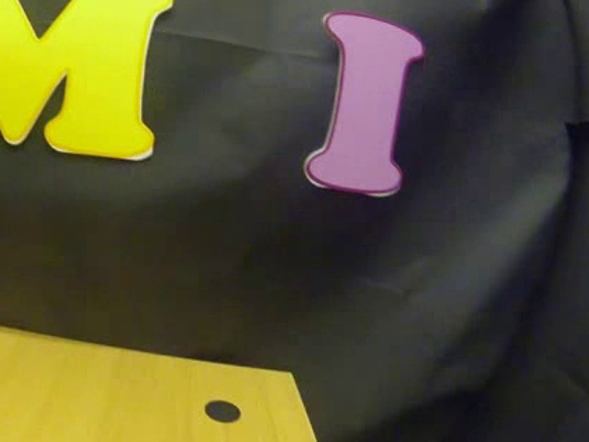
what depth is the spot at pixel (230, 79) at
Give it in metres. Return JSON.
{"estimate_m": 0.568}
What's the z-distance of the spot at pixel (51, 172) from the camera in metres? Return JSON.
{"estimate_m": 0.539}
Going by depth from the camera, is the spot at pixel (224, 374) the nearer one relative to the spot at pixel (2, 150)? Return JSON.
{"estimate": false}
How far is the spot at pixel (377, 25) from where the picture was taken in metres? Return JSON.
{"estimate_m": 0.598}
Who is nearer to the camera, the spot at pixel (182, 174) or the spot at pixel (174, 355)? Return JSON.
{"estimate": "spot at pixel (182, 174)"}
